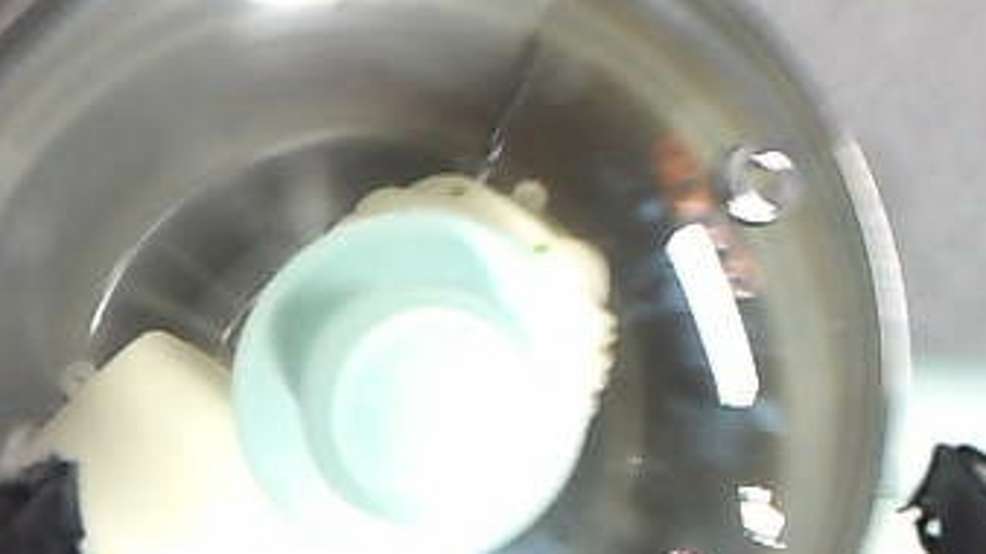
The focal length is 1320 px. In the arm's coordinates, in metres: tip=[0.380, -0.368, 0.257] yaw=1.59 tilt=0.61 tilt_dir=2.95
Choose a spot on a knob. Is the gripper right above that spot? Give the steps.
Knob: at (430, 380)
Where the gripper would land: (470, 493)
Offset right in the picture ≈ -0.005 m
Offset up in the picture ≈ 0.014 m
Picture right, in the arm's axes = (cos(yaw), sin(yaw)) = (cos(1.59), sin(1.59)) = (-0.019, 1.000)
Picture up, in the arm's axes = (-sin(yaw), cos(yaw)) = (-1.000, -0.019)
Move = offset right · picture right + offset up · picture up = -0.005 · (-0.019, 1.000) + 0.014 · (-1.000, -0.019) = (-0.014, -0.005) m
New position = tip + move = (0.380, -0.368) + (-0.014, -0.005) = (0.366, -0.373) m
Length of the move = √((-0.014)² + (-0.005)²) = 0.015 m
Lined up (within 0.02 m)? 0.015 < 0.02, so yes
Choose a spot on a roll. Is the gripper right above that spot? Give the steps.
Roll: at (182, 514)
Where the gripper would land: (470, 493)
Offset right in the picture ≈ -0.039 m
Offset up in the picture ≈ -0.002 m
Picture right, in the arm's axes = (cos(yaw), sin(yaw)) = (cos(1.59), sin(1.59)) = (-0.019, 1.000)
Picture up, in the arm's axes = (-sin(yaw), cos(yaw)) = (-1.000, -0.019)
Move = offset right · picture right + offset up · picture up = -0.039 · (-0.019, 1.000) + (-0.002) · (-1.000, -0.019) = (0.003, -0.039) m
New position = tip + move = (0.380, -0.368) + (0.003, -0.039) = (0.383, -0.407) m
Length of the move = √(0.003² + (-0.039)²) = 0.039 m
Lined up (within 0.02 m)? 0.039 ≥ 0.02, so no
